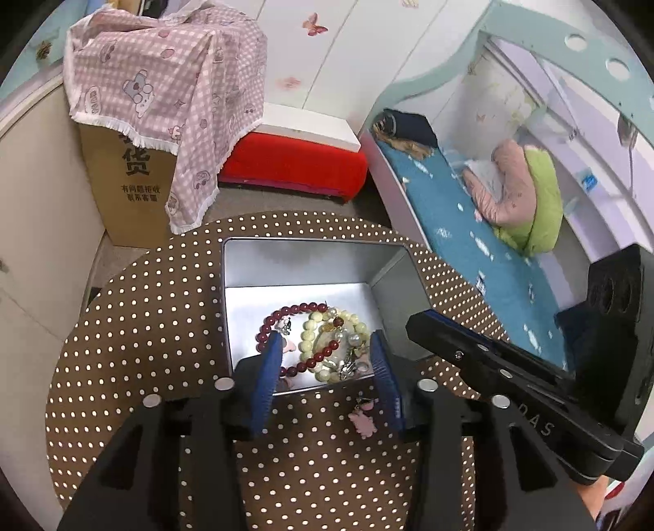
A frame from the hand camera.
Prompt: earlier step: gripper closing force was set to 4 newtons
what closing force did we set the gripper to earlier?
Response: it was set to 4 newtons.

Prompt: how about the tin box seen at (310, 261), is it farther than 30 centimeters from the camera
Return JSON.
Response: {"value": false}

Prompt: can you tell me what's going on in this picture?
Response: a black two-armed gripper is over a round table with a polka dot cover and an open metal box of beaded bracelets, with a bed and some covered boxes behind it.

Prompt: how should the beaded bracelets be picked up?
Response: gently, without tugging on the strands

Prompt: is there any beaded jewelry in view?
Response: yes, there are some beaded bracelets in view.

